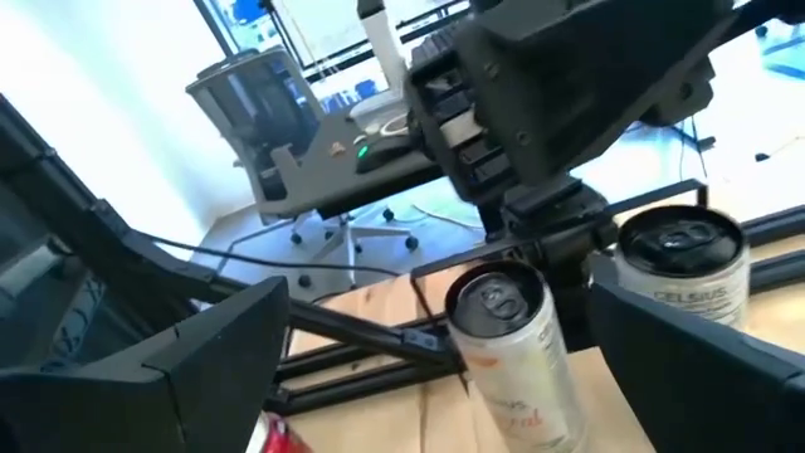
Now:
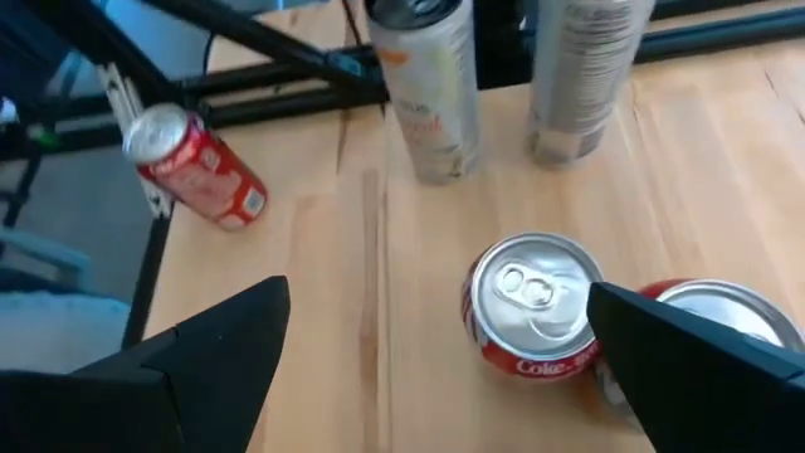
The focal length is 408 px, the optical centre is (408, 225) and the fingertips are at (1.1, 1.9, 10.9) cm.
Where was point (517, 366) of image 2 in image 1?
out of view
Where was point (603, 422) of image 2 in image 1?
out of view
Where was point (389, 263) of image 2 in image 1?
out of view
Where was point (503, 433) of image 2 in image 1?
out of view
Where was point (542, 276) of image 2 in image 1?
out of view
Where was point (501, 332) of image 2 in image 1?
out of view
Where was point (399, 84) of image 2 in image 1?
[490, 384]
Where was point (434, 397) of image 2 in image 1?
out of view
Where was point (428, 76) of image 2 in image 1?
[520, 374]
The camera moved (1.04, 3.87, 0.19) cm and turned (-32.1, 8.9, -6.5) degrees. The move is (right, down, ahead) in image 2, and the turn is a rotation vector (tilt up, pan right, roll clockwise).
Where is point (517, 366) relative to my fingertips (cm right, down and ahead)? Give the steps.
Match in image 1: out of view, so can't triangulate
Depth ≈ 16.9 cm
Right of the camera = (x - centre x) * depth / focal length = (517 - 408) * 16.9 / 408 = 4.5 cm
Down from the camera = (y - centre y) * depth / focal length = (366 - 225) * 16.9 / 408 = 5.8 cm
Offset = (right, down, depth) - fingertips = (4.5, 5.8, 16.9) - (1.1, 1.9, 10.9) = (3.4, 3.9, 6.0) cm
Between the fingers? no
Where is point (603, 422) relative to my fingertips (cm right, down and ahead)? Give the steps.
Match in image 1: out of view, so can't triangulate
Depth ≈ 24.9 cm
Right of the camera ≈ 12.0 cm
Down from the camera ≈ 12.2 cm
Offset = (right, down, depth) - fingertips = (12.0, 12.2, 24.9) - (1.1, 1.9, 10.9) = (10.9, 10.3, 14.0) cm
Between the fingers? no
